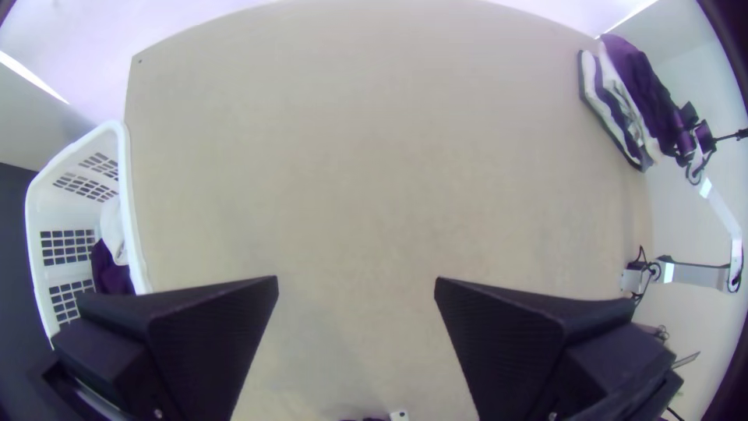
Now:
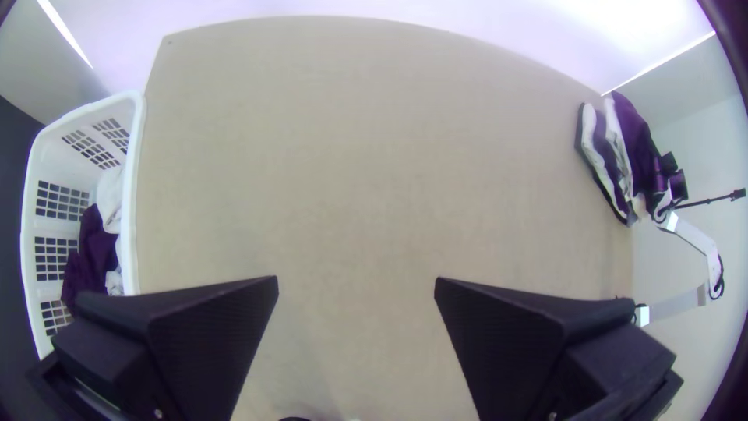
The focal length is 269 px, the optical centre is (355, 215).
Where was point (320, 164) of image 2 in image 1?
[322, 155]
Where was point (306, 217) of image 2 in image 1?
[317, 215]
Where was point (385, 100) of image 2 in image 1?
[378, 75]
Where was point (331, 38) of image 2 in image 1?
[309, 20]
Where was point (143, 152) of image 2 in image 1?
[135, 177]
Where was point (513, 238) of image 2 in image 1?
[533, 200]
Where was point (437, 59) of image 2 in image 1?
[425, 24]
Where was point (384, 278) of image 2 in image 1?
[409, 264]
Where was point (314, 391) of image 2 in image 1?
[355, 389]
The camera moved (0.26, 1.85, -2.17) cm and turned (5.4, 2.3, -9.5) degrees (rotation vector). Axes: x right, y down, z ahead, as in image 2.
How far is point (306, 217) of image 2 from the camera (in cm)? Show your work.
Match in image 1: (317, 215)
Lens distortion: small
With the camera's turn undone = (317, 215) rotated by (-5.4, -2.3, 9.5) degrees = (304, 233)
Shift in y = 233 - 217 = 16 px
Pixels from centre = 233 - 215 = 18 px
Depth = (focal length * move down - pixels from centre * move ahead) / shift = (269 * 1.85 - 18 * (-2.17)) / 16 = (497.65 - (-39.06)) / 16 = 536.71 / 16 = 33.5 cm
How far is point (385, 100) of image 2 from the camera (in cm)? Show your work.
Match in image 1: (378, 75)
Lens distortion: too large to triangulate
Depth ~ 37.6 cm
